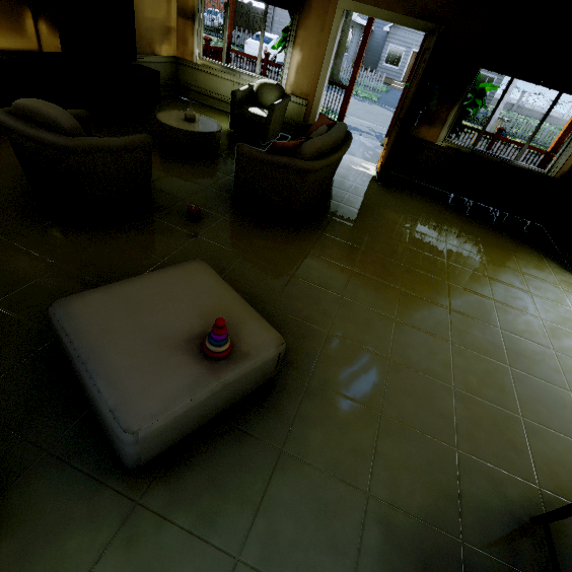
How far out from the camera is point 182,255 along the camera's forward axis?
287 centimetres

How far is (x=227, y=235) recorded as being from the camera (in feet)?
10.7

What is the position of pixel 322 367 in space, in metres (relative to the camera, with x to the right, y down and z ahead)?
(0.25, 0.57, 2.25)

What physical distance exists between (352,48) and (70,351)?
31184 mm

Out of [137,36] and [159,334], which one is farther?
[137,36]

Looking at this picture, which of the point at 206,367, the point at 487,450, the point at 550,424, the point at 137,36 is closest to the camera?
the point at 206,367

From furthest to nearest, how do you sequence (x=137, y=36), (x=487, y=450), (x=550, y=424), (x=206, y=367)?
(x=137, y=36)
(x=550, y=424)
(x=487, y=450)
(x=206, y=367)

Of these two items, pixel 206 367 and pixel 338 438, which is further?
pixel 338 438

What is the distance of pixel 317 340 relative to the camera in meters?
2.44

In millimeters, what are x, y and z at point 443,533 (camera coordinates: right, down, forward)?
(792, 1246, 1610)

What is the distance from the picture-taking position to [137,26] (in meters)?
5.57

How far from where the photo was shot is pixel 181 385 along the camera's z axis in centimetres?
150

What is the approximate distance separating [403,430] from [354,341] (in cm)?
72

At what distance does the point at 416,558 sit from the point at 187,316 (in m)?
1.64

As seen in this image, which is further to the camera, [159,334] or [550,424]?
[550,424]

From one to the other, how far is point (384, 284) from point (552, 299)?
87.2 inches

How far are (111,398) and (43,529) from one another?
56 cm

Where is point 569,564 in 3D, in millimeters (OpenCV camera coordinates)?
(1448, 1423, 1625)

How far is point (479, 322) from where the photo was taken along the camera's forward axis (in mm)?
3083

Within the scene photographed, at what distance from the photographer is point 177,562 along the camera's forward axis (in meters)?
1.33

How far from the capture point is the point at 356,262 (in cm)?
342

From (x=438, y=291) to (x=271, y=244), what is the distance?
180 centimetres

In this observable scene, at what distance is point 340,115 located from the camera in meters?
7.77
